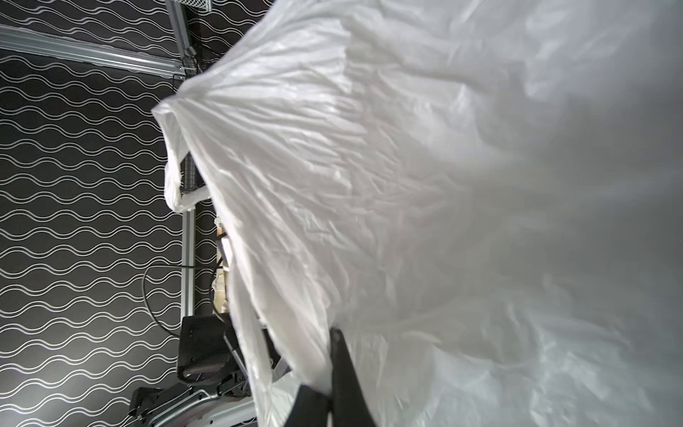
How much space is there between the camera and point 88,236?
618mm

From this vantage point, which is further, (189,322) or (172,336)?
(172,336)

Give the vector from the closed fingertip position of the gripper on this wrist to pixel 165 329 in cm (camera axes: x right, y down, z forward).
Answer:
(-45.0, 26.5, 56.4)

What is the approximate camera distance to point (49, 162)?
0.603m

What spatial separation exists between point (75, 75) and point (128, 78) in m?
0.115

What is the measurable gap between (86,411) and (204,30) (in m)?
0.943

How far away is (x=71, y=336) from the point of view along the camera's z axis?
58.7 cm

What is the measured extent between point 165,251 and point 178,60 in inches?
20.71

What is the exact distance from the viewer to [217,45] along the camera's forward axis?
0.666 metres

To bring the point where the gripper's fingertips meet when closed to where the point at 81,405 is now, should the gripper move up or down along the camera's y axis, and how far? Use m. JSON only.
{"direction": "down", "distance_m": 0.405}

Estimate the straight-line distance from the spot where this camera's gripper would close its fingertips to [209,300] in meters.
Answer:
0.740

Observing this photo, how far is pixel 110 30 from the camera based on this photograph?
60.3 centimetres

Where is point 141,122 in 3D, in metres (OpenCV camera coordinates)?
(-0.544, -0.229, 0.690)

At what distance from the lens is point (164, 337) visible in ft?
2.166

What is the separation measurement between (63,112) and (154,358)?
2.158 ft

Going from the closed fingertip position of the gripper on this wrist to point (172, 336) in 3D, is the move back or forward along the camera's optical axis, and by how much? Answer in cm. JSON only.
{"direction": "forward", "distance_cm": 57.3}

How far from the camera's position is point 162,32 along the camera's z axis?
61.8cm

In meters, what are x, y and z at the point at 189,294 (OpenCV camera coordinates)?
(-0.398, 0.231, 0.679)

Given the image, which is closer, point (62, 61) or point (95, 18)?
point (95, 18)

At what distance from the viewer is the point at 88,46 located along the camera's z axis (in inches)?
25.06

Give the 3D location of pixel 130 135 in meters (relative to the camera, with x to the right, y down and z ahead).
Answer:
(-0.564, -0.190, 0.677)

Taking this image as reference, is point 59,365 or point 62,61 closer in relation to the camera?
point 59,365

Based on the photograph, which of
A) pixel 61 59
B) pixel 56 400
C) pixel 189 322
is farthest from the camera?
pixel 61 59

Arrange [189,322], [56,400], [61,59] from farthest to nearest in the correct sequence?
1. [61,59]
2. [56,400]
3. [189,322]

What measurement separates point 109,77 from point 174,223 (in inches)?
16.65

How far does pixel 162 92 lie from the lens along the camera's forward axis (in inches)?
28.33

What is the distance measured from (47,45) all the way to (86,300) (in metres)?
0.623
